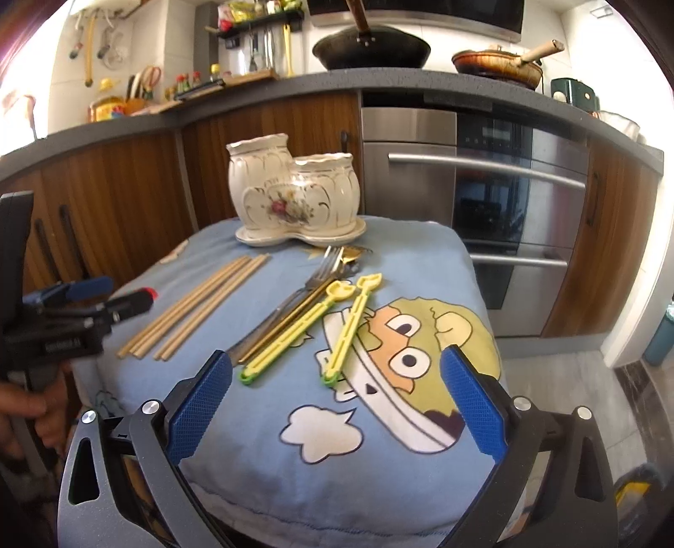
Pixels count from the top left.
please estimate depth for pixel 536,381
Answer: About 0.619 meters.
Does pixel 368,65 fall at a range of less than 1 meter from the camera?
Answer: Yes.
I'd like the distance from the camera to pixel 141,223.
Answer: Approximately 0.458 meters.
At what distance from the camera does pixel 248,396 appear?
Answer: Depth: 0.149 meters.
In terms of distance to the camera, which is greater: pixel 409,234 or pixel 265,313?
Answer: pixel 409,234
Tell me how far into the scene pixel 176,98 sits, measured from the camera.
Answer: Depth: 0.372 meters.
How much distance lies between pixel 368,65 and pixel 141,223, point to point?
Answer: About 0.707 meters.
